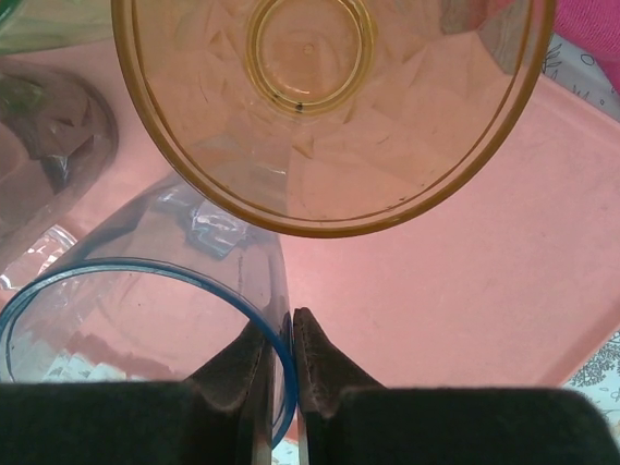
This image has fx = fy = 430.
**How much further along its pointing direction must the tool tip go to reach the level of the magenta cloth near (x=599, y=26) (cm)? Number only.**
10.4

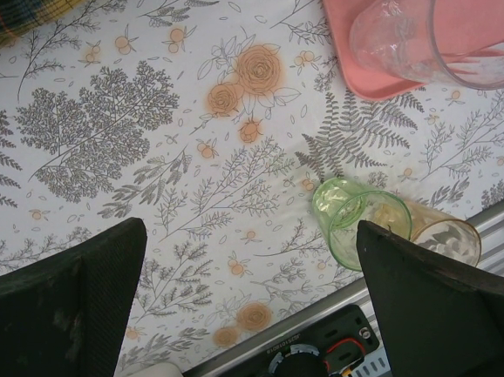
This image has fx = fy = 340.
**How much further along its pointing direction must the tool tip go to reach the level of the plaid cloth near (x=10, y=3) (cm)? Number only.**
18.4

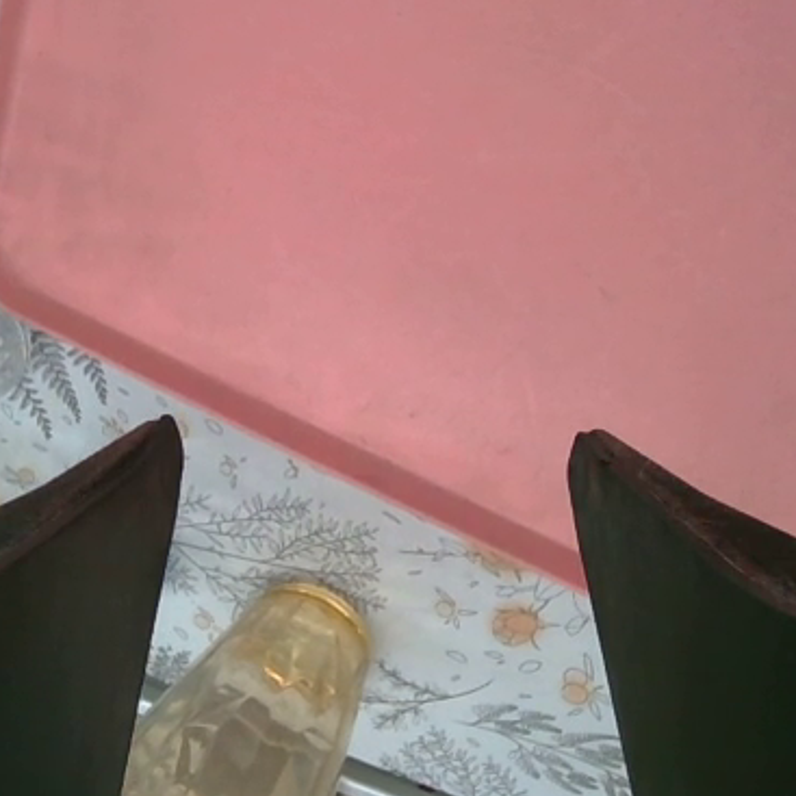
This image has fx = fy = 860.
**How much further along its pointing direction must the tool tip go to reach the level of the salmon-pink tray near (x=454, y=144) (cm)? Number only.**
16.1

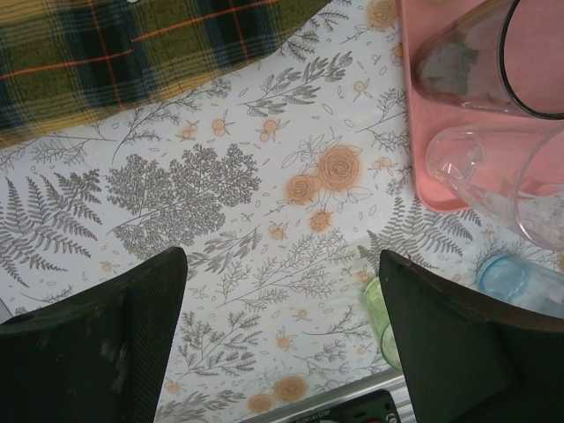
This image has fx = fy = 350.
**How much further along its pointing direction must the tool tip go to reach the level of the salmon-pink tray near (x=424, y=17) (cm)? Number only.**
24.6

